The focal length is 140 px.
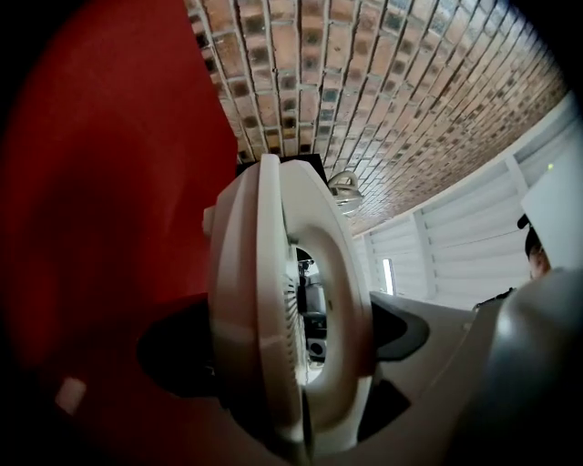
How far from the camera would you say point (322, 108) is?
0.36 m

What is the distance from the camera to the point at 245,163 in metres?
0.56

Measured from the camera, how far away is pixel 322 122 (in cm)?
41.1

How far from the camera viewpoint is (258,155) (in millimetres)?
532
